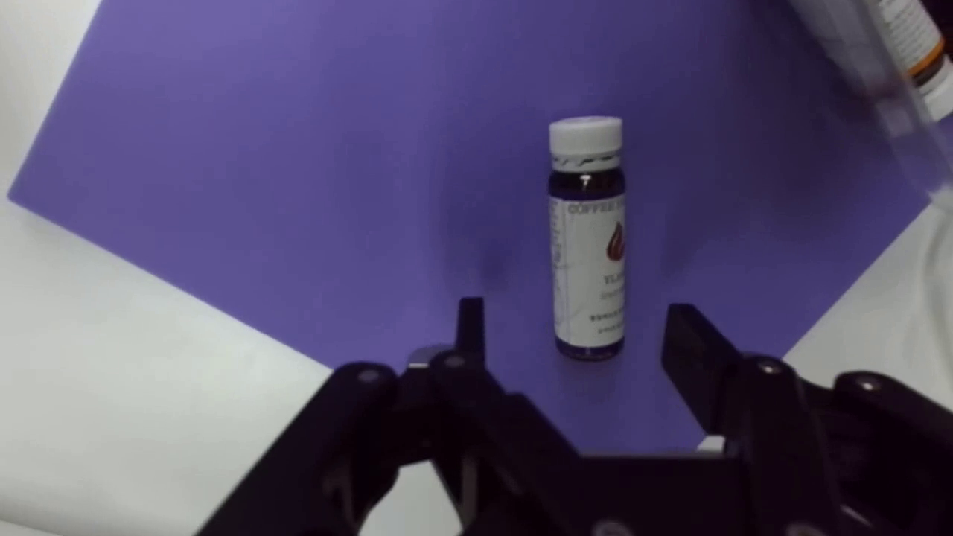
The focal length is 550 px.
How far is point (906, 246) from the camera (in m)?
0.211
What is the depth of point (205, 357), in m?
0.193
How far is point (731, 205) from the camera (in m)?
0.195
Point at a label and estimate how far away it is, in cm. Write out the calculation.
Position in the image: (584, 297)
Edges: (553, 272), (624, 270)
Size in the image = sqrt((624 - 553)^2 + (272 - 270)^2) = 71 px
Real size: about 2.3 cm
Depth = focal length * real size / size in the image = 550 * 2.3 / 71 = 17.8 cm
